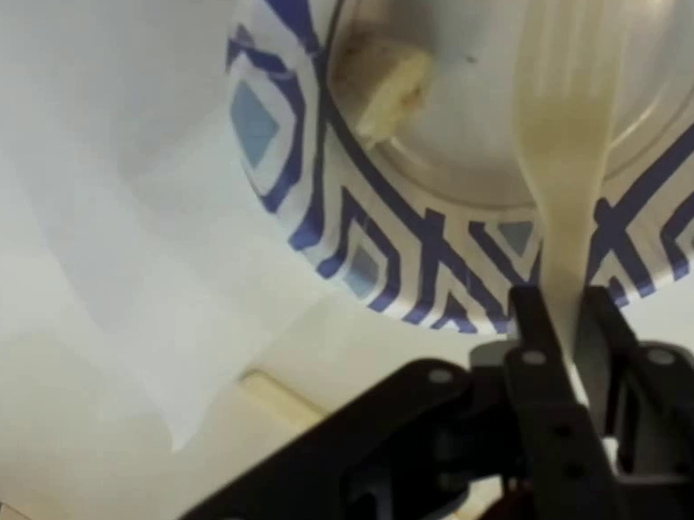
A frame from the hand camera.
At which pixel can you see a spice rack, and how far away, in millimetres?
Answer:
No spice rack visible
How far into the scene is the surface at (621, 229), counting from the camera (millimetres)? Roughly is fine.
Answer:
About 177 mm
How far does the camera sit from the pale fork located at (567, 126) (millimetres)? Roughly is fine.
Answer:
About 161 mm
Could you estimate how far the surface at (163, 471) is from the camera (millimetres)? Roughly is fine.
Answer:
About 257 mm
